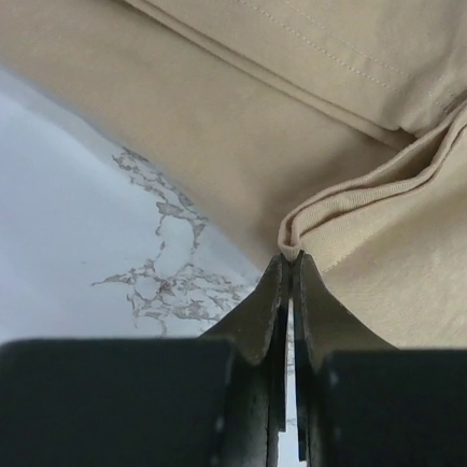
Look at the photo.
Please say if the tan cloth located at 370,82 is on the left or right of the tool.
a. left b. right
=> b.
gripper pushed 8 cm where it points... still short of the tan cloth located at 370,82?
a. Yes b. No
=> b.
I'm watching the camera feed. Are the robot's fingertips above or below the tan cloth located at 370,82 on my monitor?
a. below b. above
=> a.
